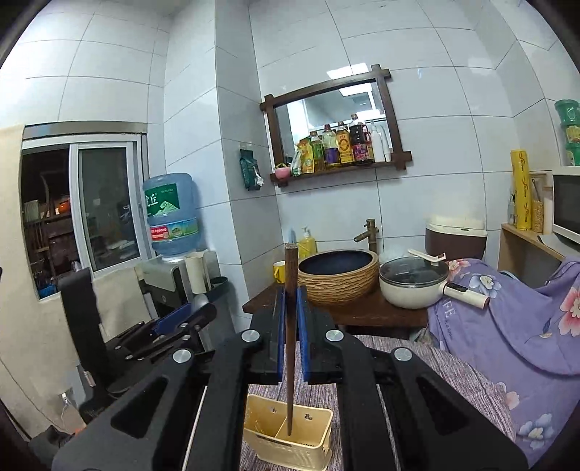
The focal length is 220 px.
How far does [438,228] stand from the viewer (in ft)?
2.516

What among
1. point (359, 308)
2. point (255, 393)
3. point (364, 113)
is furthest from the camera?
point (364, 113)

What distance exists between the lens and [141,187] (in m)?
1.039

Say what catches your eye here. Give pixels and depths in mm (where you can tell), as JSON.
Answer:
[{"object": "woven basin", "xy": [339, 275], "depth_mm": 799}, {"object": "purple striped cloth", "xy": [452, 380], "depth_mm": 327}, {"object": "white pot", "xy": [413, 283], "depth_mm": 653}, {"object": "yellow holder", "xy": [290, 440]}, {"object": "water dispenser", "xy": [170, 225]}, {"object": "purple floral cover", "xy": [525, 319]}]

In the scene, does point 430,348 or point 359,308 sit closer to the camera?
point 430,348

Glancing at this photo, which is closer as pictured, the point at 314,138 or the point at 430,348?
the point at 430,348

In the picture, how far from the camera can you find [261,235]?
1.178m

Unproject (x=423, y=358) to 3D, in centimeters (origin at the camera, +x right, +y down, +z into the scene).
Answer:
(35.1, 32.9, 43.8)

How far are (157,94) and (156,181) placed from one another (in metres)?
0.740

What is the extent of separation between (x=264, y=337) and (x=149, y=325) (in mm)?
194

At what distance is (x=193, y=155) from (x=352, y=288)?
0.991 meters

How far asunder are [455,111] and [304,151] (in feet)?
2.798

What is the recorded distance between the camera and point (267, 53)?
1.122 metres

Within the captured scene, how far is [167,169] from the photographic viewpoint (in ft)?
3.824

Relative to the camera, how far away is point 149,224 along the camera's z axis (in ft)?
3.005

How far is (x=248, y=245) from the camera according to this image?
108.1 centimetres

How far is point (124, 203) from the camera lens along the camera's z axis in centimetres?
98.2

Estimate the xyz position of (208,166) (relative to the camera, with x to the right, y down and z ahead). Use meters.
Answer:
(-0.395, -0.323, 0.998)
